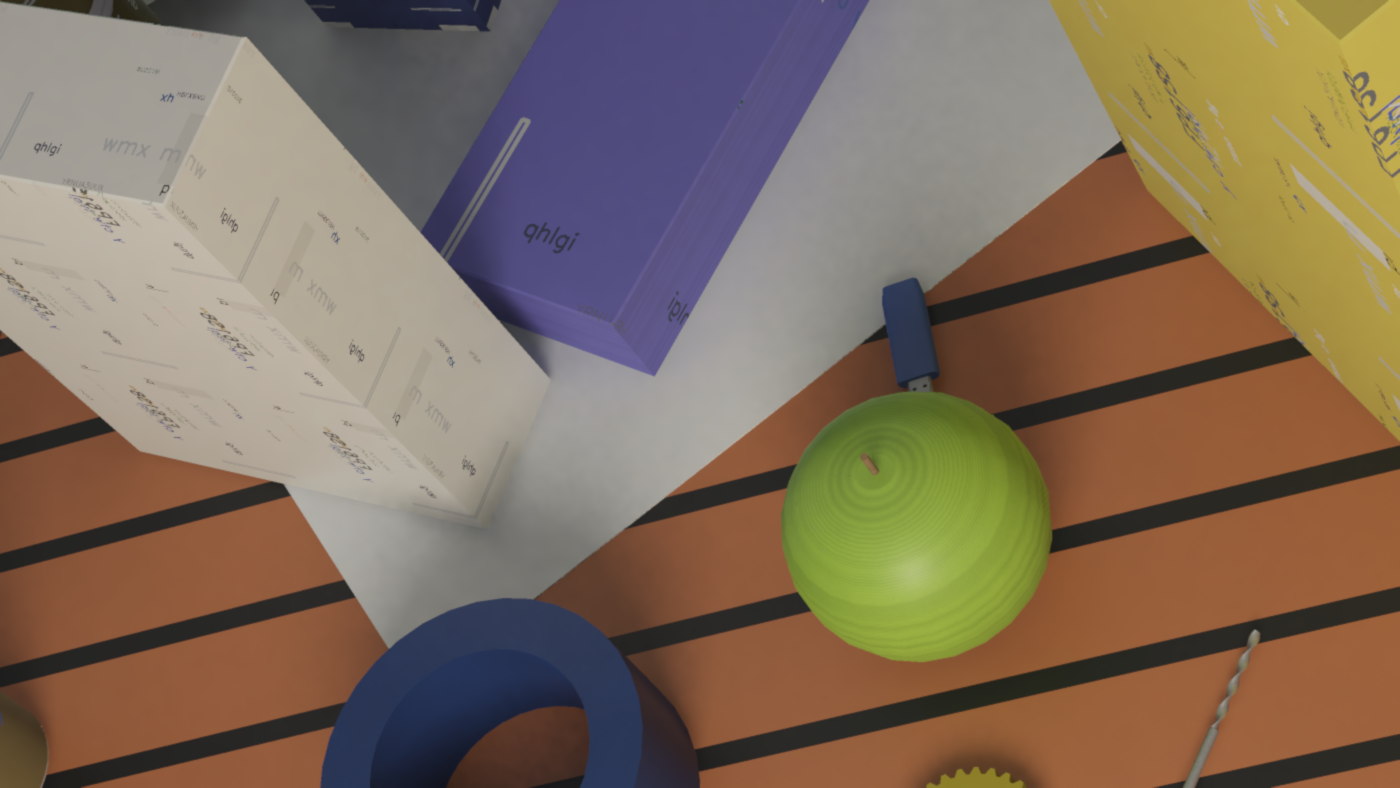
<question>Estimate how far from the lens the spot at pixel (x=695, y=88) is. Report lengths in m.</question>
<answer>1.147 m</answer>
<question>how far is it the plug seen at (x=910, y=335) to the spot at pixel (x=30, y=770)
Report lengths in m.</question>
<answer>0.340 m</answer>
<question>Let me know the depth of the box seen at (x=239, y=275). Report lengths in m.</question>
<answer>0.997 m</answer>
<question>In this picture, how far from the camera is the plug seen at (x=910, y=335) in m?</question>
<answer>1.105 m</answer>
